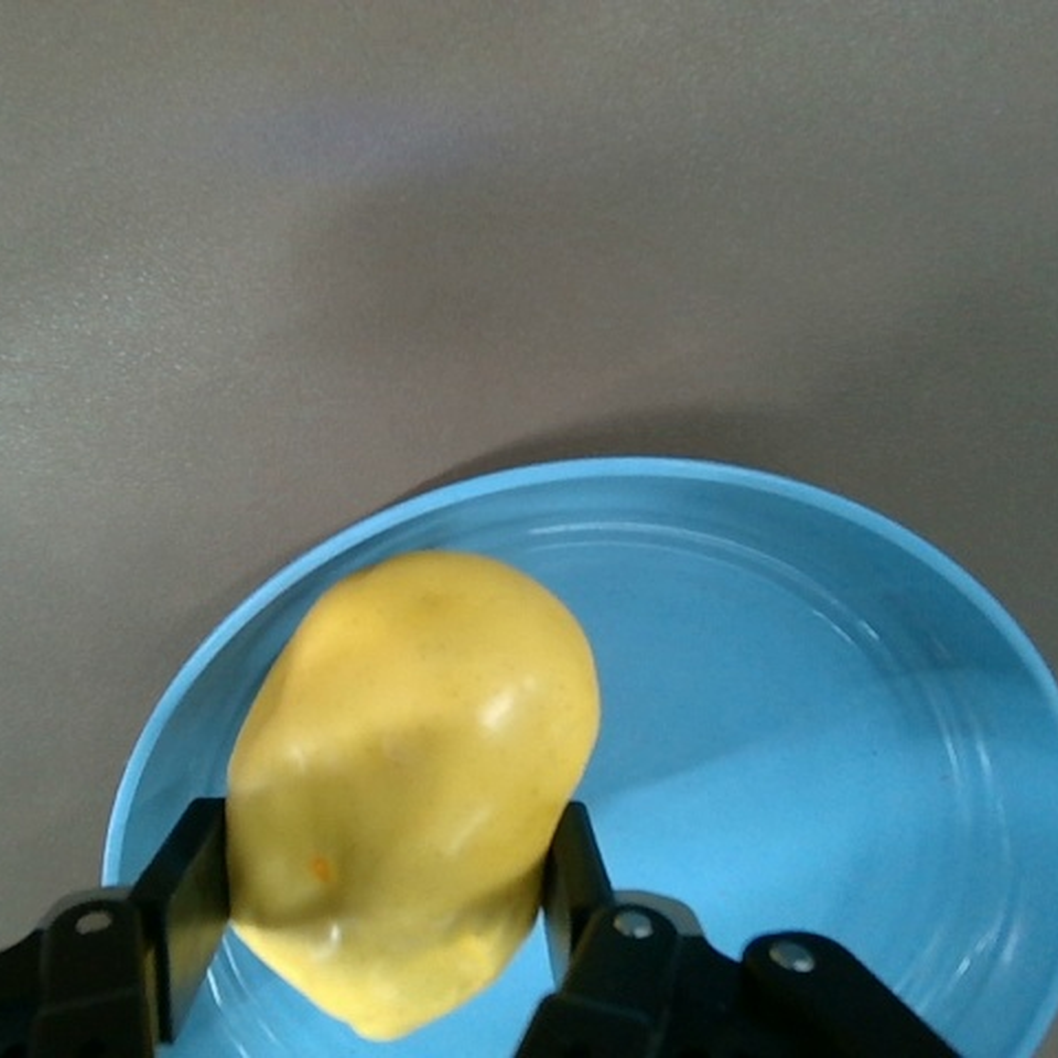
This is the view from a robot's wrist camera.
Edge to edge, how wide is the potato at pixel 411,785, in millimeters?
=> 59 millimeters.
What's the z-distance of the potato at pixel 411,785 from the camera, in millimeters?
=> 134 millimeters.
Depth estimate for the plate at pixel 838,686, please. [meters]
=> 0.177 meters.
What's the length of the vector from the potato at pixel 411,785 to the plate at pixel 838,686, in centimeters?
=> 9.7 centimeters.
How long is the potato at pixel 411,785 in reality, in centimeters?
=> 8.2 centimeters.
